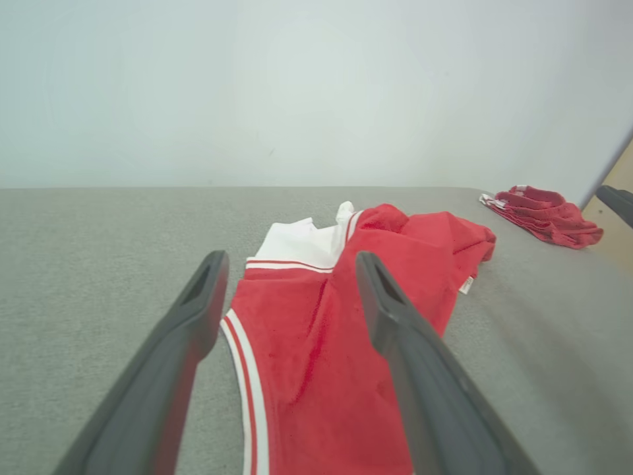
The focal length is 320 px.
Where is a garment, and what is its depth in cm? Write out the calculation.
Location: (535, 208)
Opposite edges: (508, 191), (594, 243)
Size in the image = √((594 − 508)² + (243 − 191)²) = 100 px
True size ≈ 16.6 cm
Distance = focal length × true size / size in the image = 320 × 16.6 / 100 = 53.1 cm
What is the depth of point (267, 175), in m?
0.687
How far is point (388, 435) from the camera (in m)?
0.192
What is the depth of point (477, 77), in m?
0.725
